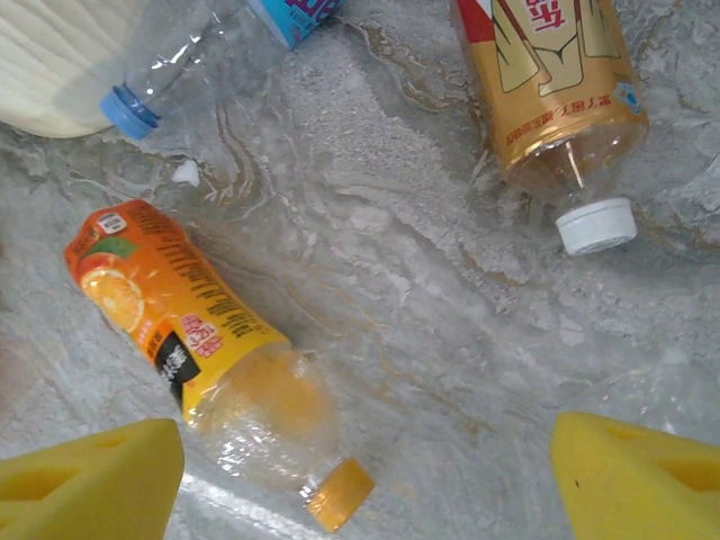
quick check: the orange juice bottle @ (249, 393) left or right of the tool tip Left.
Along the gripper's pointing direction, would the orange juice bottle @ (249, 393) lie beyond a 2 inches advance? Yep.
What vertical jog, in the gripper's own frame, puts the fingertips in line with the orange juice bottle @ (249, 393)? Down 2.6 inches.
